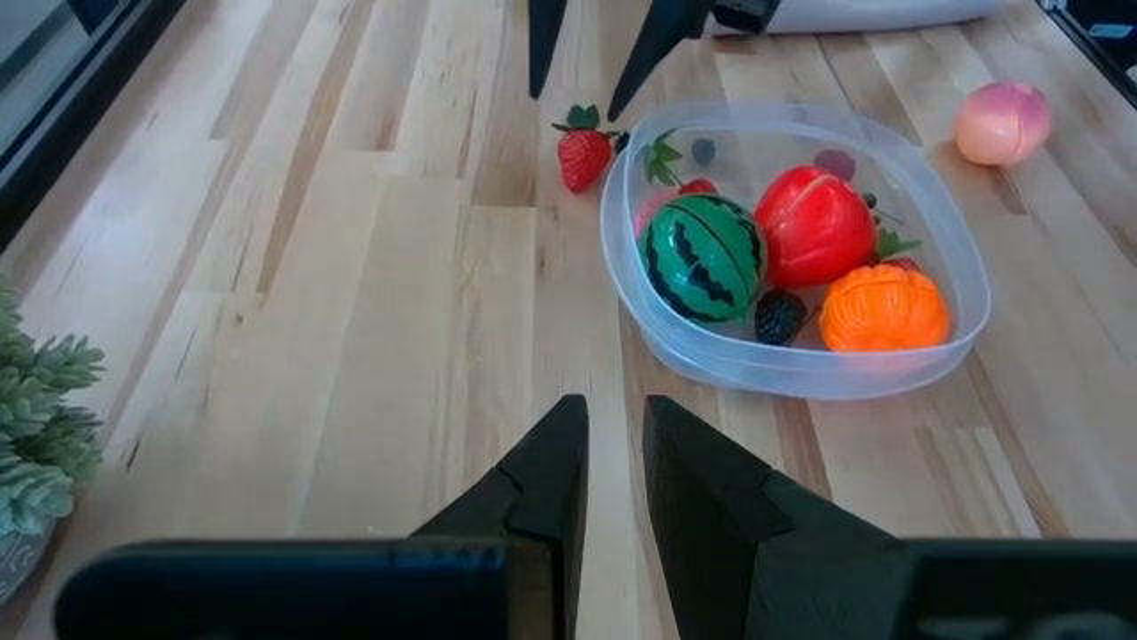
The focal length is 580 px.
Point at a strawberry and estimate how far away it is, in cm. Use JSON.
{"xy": [587, 143], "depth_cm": 33.1}
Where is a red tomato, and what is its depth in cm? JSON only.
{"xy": [811, 214], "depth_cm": 25.5}
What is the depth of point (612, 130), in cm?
37.9
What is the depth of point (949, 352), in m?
0.244
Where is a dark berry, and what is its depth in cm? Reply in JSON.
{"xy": [779, 312], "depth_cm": 26.6}
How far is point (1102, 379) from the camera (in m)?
0.291
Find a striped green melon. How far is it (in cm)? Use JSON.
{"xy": [700, 240], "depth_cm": 24.1}
